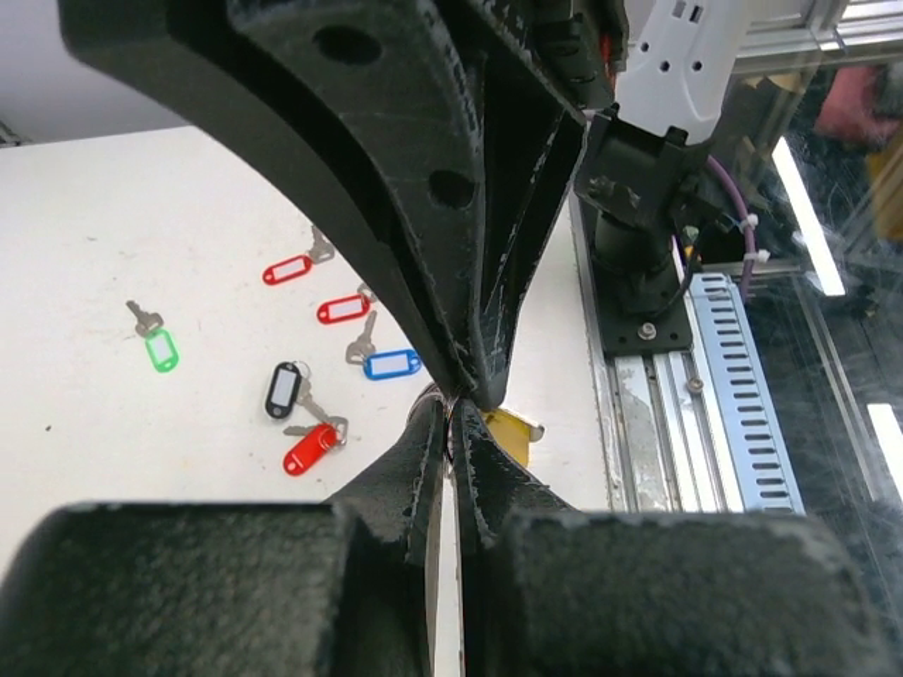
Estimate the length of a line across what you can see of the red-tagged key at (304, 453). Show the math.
Real size ≈ 4.7 cm
Opposite edges: (286, 470), (333, 429)
Apparent size = sqrt((333 - 286)^2 + (470 - 429)^2) = 62 px
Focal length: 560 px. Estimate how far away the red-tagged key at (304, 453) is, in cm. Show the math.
Depth = focal length * real size / apparent size = 560 * 4.7 / 62 = 42.5 cm
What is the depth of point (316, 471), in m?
0.425
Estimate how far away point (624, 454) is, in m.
0.403
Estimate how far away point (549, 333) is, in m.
0.458
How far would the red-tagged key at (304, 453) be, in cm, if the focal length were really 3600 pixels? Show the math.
Depth = focal length * real size / apparent size = 3600 * 4.7 / 62 = 272.9 cm
